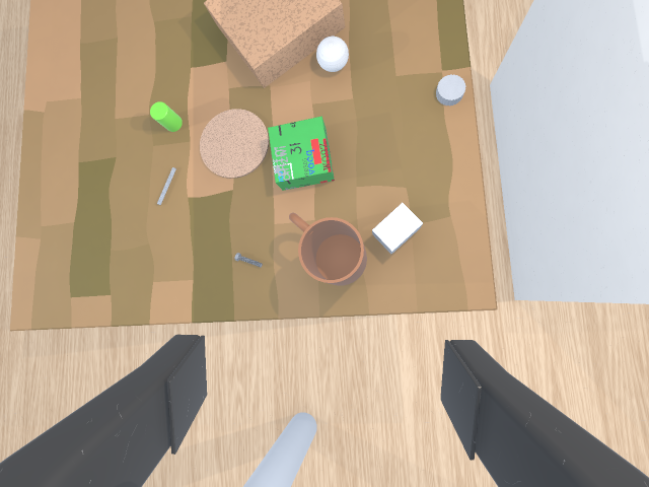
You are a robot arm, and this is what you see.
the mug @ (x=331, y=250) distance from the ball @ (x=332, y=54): 251 millimeters
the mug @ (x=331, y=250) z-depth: 502 millimeters
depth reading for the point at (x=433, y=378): 1238 millimeters
